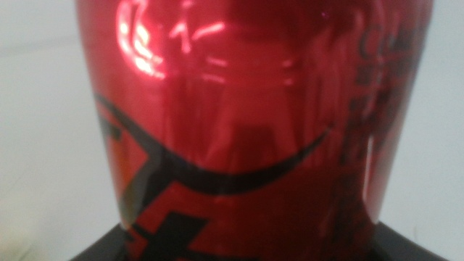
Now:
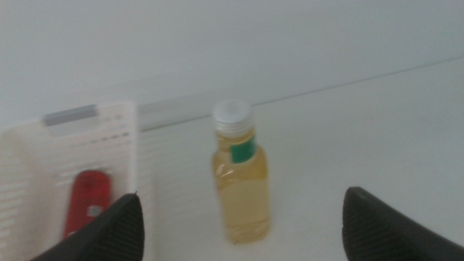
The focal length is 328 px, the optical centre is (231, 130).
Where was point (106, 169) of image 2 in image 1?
out of view
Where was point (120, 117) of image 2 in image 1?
out of view
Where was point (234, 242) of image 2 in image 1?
out of view
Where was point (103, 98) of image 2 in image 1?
out of view
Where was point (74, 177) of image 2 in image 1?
out of view
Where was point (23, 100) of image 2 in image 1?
out of view
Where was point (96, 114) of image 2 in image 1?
out of view
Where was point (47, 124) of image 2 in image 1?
out of view
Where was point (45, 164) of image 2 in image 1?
out of view
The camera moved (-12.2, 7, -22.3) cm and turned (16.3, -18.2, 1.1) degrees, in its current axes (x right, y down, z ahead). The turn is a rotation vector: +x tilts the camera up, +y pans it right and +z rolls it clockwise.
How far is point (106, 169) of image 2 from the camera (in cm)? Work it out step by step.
In image 1: out of view, so can't triangulate
Estimated depth ≈ 51.7 cm
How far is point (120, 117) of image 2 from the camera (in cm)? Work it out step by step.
In image 1: out of view, so can't triangulate
Estimated depth ≈ 46.3 cm
